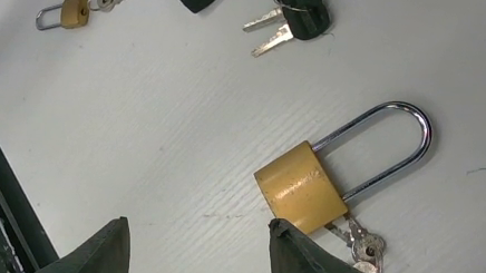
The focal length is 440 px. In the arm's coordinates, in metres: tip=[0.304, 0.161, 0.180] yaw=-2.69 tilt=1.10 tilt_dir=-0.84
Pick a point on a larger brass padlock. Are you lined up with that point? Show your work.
Larger brass padlock: at (300, 187)
Where the gripper would land if it went straight down: (319, 233)
Gap right in the image ≈ -0.008 m
Gap up in the image ≈ 0.030 m
Image right, in the arm's axes = (cos(yaw), sin(yaw)) = (cos(-2.69), sin(-2.69)) = (-0.900, -0.436)
Image up, in the arm's axes = (-sin(yaw), cos(yaw)) = (0.436, -0.900)
Move = gap right × image right + gap up × image up = -0.008 × (-0.900, -0.436) + 0.030 × (0.436, -0.900) = (0.020, -0.024) m
New position = tip + move = (0.304, 0.161) + (0.020, -0.024) = (0.324, 0.137) m
Length of the move = √(0.020² + (-0.024)²) = 0.031 m
Lined up (within 0.02 m)? 0.031 ≥ 0.02, so no
